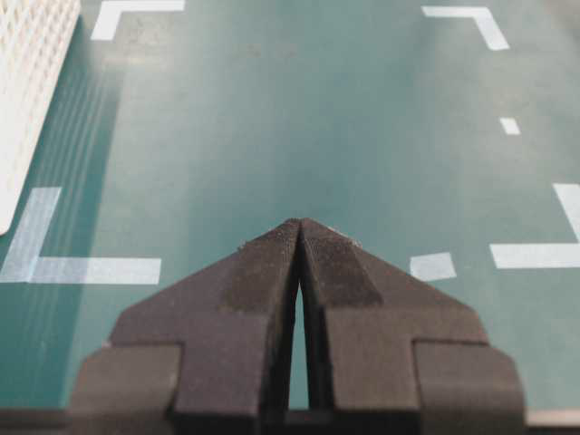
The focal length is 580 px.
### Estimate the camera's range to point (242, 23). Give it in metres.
0.491 metres.

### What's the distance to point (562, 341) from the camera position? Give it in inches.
11.9 inches.

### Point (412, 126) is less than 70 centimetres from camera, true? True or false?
True.

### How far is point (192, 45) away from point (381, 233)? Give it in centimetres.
23.1 centimetres.

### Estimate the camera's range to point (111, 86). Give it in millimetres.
425 millimetres.

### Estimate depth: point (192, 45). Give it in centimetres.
46.5 centimetres.

